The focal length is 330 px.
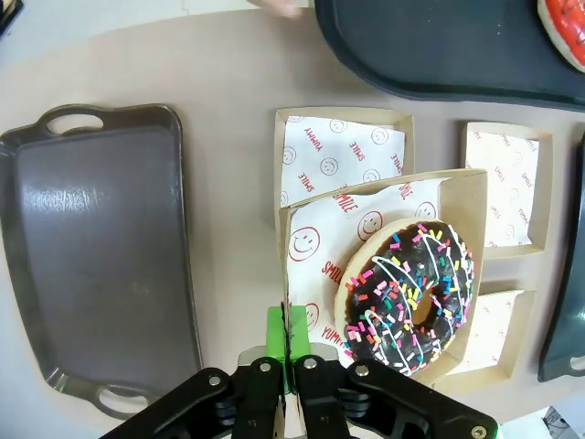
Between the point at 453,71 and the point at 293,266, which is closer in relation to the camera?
the point at 293,266

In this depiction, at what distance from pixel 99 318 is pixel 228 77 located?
0.335 metres

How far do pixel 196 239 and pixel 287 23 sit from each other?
0.249 m

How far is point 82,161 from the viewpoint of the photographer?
32.7cm

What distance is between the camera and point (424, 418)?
0.249ft

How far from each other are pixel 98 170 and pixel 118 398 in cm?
32.8

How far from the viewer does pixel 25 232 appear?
344 mm

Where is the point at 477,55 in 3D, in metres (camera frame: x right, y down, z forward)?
(0.200, -0.181, 0.285)

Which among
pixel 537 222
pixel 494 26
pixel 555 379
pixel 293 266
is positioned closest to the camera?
pixel 293 266

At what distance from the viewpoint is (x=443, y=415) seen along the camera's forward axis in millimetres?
75

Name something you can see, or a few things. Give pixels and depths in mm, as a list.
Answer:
- cardboard box (476, 197): 164 mm

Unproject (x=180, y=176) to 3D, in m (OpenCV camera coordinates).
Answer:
(-0.113, -0.047, 0.320)

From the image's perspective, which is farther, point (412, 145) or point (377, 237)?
point (412, 145)

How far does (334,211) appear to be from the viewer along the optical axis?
0.144 meters

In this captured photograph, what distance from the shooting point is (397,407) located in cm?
8.4

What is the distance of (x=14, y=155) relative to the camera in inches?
12.63

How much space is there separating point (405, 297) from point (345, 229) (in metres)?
0.049

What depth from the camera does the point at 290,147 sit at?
12.84 inches
